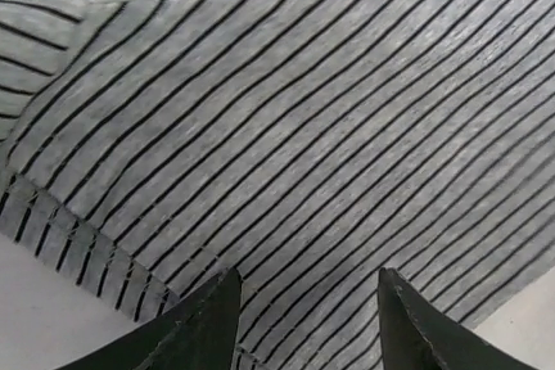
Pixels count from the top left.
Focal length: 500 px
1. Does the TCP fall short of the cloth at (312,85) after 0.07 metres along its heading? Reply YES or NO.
NO.
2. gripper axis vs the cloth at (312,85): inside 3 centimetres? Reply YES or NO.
NO.
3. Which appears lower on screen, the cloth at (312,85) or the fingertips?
The fingertips.
